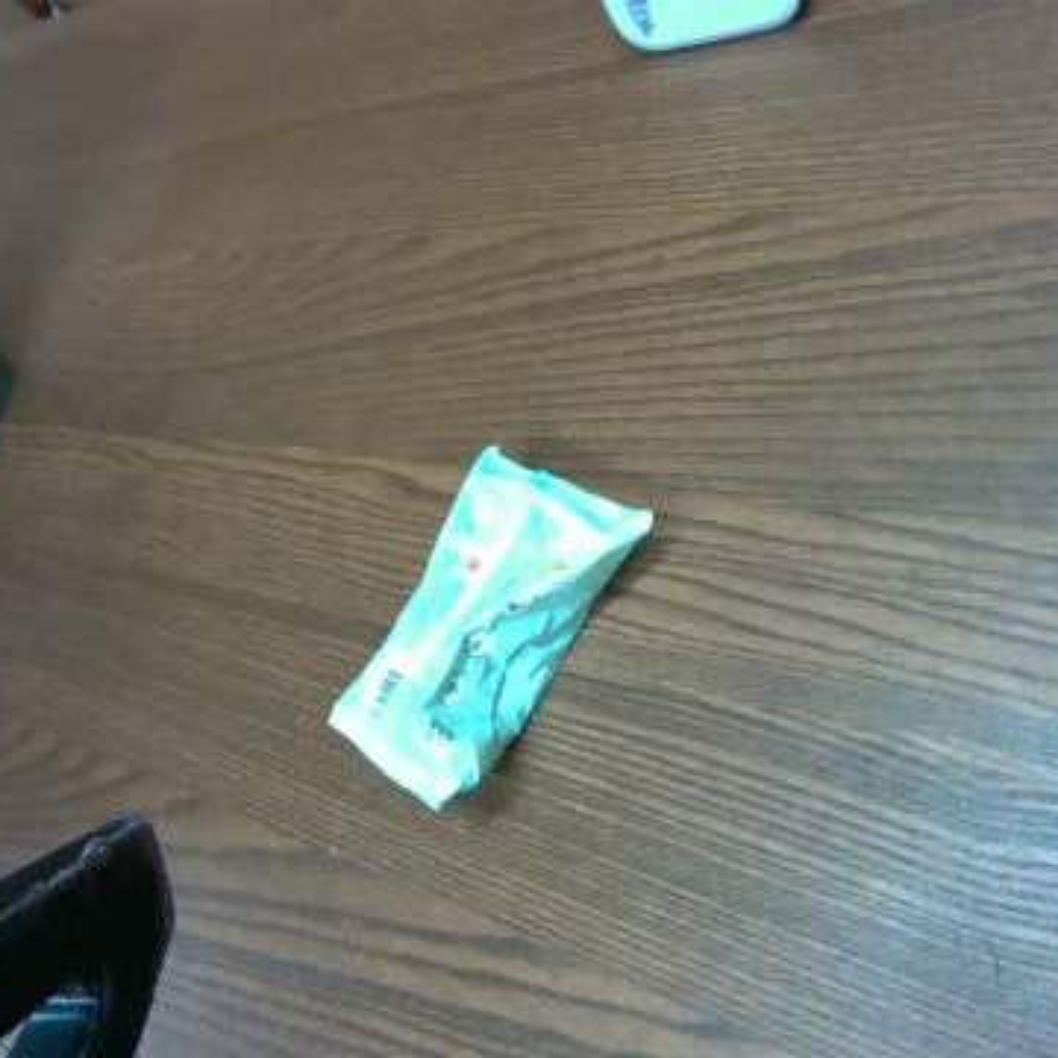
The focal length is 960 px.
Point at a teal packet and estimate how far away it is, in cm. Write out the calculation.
Position in the image: (536, 542)
Opposite edges: (387, 772), (569, 484)
Size in the image = √((569 - 387)² + (772 - 484)²) = 341 px
Actual size ≈ 12.4 cm
Depth = focal length × actual size / size in the image = 960 × 12.4 / 341 = 34.9 cm
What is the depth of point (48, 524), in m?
0.545
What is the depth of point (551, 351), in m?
0.405
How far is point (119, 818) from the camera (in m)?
0.434
